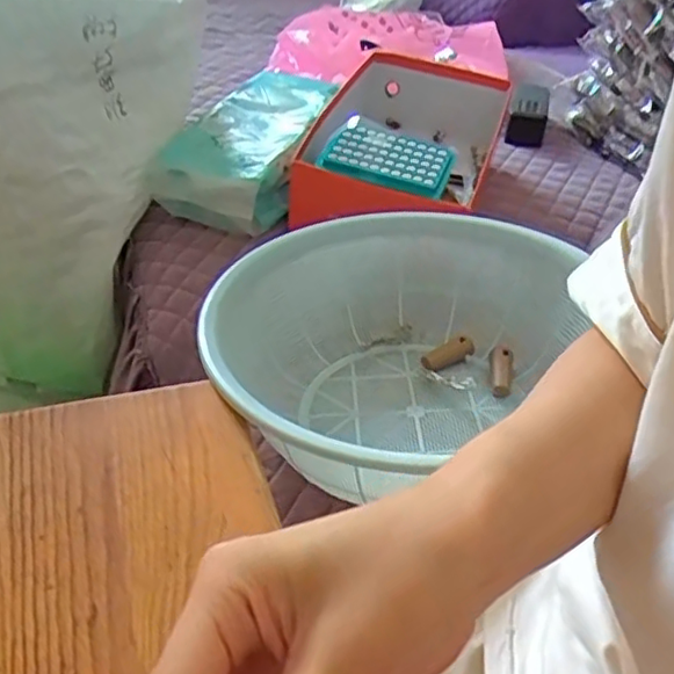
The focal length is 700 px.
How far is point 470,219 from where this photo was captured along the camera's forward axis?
655 millimetres

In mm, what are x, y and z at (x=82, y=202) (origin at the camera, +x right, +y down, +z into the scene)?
(-256, -135, 710)

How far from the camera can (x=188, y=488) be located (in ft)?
1.342

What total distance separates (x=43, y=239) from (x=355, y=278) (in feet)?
1.044

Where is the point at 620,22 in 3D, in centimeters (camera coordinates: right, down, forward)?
(34.7, -38.6, 87.2)

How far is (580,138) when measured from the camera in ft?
3.310

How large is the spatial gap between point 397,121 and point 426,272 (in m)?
0.334

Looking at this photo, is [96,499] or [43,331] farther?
[43,331]

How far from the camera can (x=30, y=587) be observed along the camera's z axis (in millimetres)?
350

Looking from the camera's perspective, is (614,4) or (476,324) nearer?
(476,324)

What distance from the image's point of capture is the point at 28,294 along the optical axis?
2.404 ft

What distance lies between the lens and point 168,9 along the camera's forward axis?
2.402 feet

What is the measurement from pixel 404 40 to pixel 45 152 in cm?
67.2

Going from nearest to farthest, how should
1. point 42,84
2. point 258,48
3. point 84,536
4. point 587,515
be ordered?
point 587,515
point 84,536
point 42,84
point 258,48

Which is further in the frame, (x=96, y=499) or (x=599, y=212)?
(x=599, y=212)

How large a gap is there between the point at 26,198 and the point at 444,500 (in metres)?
0.593

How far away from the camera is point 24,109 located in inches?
25.41

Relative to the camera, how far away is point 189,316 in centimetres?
71.1

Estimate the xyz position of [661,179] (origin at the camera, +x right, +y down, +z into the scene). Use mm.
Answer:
(123, -60, 269)

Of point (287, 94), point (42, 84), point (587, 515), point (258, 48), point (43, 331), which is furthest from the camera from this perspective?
point (258, 48)

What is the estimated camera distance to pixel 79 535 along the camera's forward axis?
0.374m

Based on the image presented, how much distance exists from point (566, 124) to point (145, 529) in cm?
87.3

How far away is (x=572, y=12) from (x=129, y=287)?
1.117m
